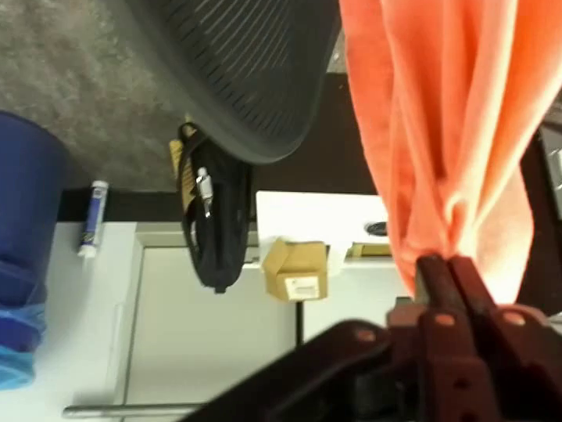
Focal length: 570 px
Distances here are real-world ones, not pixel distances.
**Question:** The point at 341,235 is how far from the point at 212,50?
**Answer:** ~1.39 meters

**Question:** Is the point at 19,203 nearer the camera than the point at 212,50, or is it the reverse?
**Answer:** The point at 212,50

**Question:** what depth is the point at 381,249 at
**Answer:** ~2.15 meters

**Question:** Depth order question: does the point at 425,418 come after the point at 341,235 going away from the camera?
**Answer:** No

